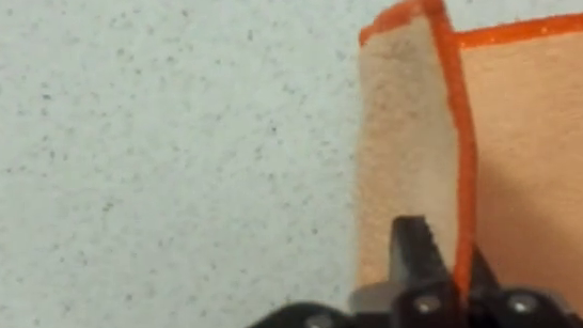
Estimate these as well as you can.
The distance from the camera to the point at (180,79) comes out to 28 cm.
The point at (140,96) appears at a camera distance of 28 cm.
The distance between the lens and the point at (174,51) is 28 cm.
